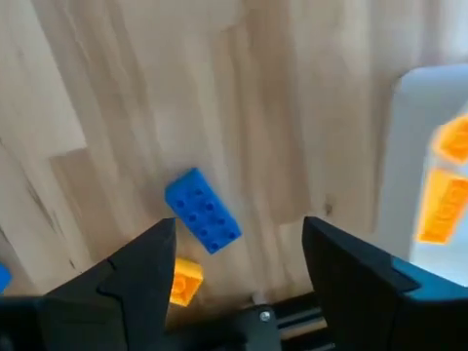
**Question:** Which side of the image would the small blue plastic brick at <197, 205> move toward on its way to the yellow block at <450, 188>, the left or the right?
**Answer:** right

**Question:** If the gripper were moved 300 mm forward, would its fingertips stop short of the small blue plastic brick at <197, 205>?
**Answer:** nope

